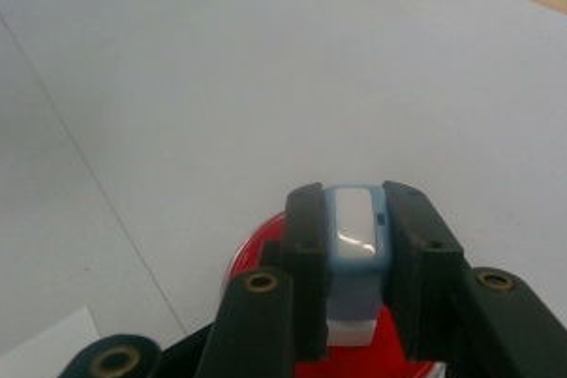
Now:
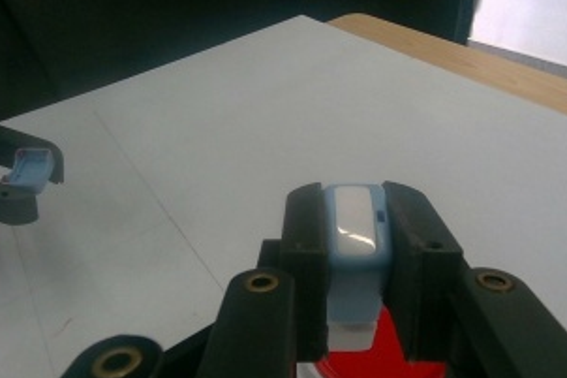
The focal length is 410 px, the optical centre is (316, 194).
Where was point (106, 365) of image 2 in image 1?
on the gripper
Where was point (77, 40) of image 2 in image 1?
out of view
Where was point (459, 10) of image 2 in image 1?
out of view
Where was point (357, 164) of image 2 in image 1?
[325, 77]
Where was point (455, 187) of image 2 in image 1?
[449, 109]
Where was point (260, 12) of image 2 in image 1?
out of view
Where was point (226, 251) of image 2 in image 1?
[140, 184]
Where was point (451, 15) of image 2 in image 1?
out of view
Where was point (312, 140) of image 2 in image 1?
[270, 45]
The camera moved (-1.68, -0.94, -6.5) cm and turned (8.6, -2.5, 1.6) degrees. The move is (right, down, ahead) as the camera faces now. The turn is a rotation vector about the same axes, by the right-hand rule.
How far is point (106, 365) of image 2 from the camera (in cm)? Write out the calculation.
In image 1: it moves with the camera, so can't triangulate
Depth: about 5.6 cm
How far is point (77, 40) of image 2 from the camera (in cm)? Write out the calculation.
In image 1: out of view, so can't triangulate
Depth: about 103.2 cm
